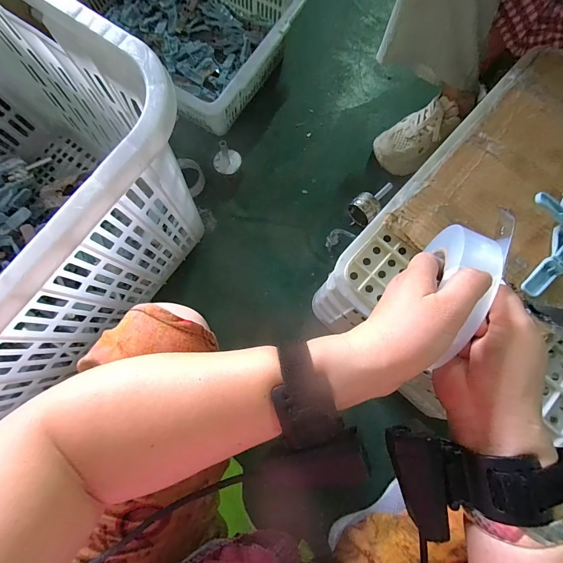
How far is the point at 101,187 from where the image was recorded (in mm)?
312

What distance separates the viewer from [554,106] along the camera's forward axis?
0.461 meters

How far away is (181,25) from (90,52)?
545 millimetres

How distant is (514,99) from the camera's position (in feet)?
1.535

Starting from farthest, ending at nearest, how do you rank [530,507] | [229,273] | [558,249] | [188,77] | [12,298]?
[188,77] > [229,273] > [558,249] > [12,298] > [530,507]

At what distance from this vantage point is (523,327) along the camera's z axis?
0.208 m

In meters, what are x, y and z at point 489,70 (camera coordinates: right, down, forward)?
(0.427, -0.432, 0.661)

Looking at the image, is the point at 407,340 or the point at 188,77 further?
the point at 188,77

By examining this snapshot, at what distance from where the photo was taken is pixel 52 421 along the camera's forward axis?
7.26 inches

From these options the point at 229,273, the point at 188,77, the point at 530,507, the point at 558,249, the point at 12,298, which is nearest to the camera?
the point at 530,507

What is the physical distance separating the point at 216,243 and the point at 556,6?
79.5 cm

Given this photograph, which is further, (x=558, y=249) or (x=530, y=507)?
(x=558, y=249)

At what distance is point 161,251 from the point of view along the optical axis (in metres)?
0.562

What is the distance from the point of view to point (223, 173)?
717mm

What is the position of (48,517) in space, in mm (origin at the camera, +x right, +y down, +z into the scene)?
(-115, 116, 159)

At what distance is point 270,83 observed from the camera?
2.634 ft

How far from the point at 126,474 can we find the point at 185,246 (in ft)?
1.691

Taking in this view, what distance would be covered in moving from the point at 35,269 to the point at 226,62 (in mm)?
733

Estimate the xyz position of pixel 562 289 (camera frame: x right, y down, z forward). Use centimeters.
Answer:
(34.5, 1.0, 39.5)

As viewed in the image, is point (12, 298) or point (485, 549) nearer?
point (485, 549)

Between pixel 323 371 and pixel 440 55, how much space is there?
672mm

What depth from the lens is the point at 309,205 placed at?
2.429 ft

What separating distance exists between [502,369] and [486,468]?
0.061 m
